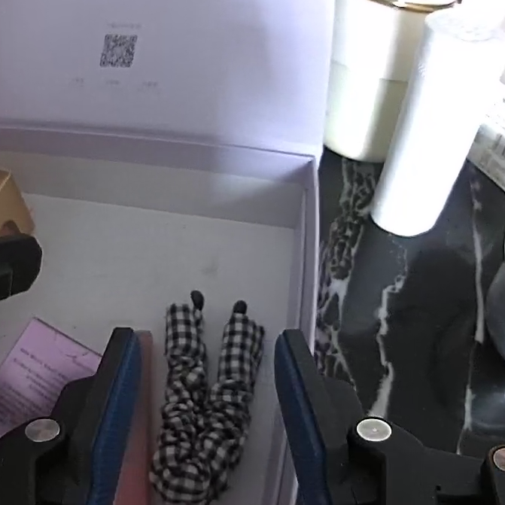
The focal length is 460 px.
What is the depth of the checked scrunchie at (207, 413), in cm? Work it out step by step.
Real size: about 3.6 cm
Edge pixels: (164, 396), (252, 405)
Size in pixels = sqrt((252 - 164)^2 + (405 - 396)^2) = 88 px
Distance from the camera = focal length * real size / size in pixels = 460 * 3.6 / 88 = 18.8 cm
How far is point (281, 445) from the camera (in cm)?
16.9
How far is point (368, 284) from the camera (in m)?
0.244
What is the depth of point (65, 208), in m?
0.276
